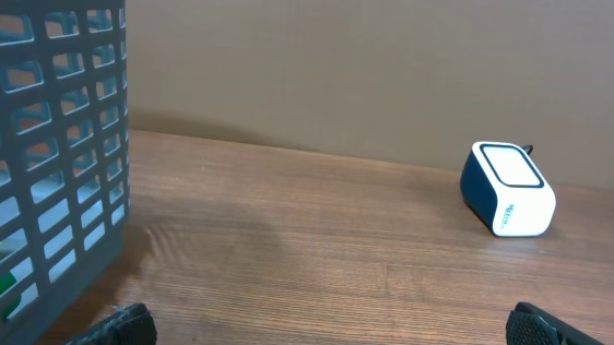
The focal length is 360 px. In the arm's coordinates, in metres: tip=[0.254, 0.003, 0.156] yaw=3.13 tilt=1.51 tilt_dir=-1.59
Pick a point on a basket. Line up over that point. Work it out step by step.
Basket: pixel (56, 181)
Where the gripper would land: below the picture
Gap right in the picture ≈ -0.178 m
Gap up in the picture ≈ 0.141 m
Picture right, in the arm's axes = (cos(yaw), sin(yaw)) = (cos(3.13), sin(3.13)) = (-1.000, 0.012)
Picture up, in the arm's axes = (-sin(yaw), cos(yaw)) = (-0.012, -1.000)
Move = gap right × picture right + gap up × picture up = -0.178 × (-1.000, 0.012) + 0.141 × (-0.012, -1.000) = (0.176, -0.143) m
New position = tip + move = (0.254, 0.003) + (0.176, -0.143) = (0.430, -0.140) m
Length of the move = √(0.176² + (-0.143)²) = 0.227 m
Lined up before moving (within 0.02 m)? 0.227 ≥ 0.02, so no
